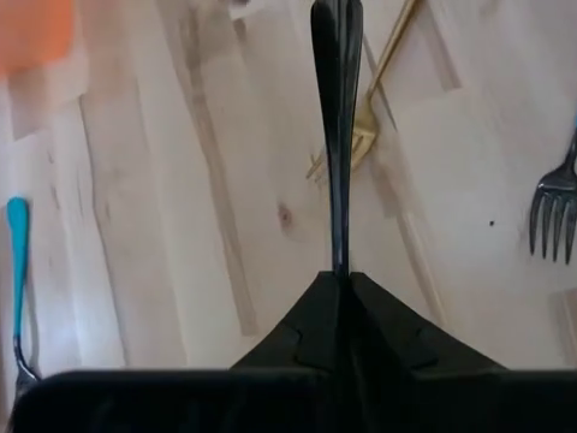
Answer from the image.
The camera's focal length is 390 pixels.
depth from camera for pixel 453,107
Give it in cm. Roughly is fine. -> Close to 23 cm.
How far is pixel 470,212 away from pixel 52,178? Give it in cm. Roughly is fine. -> About 32 cm apart.
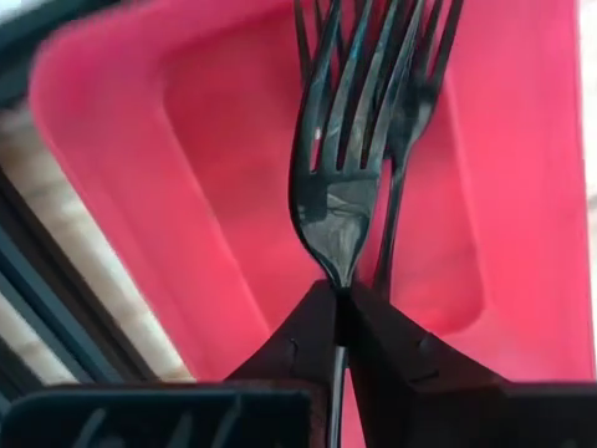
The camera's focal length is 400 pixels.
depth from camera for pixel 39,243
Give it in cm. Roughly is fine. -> Close to 17 cm.
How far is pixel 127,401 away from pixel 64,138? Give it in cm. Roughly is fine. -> About 9 cm apart.
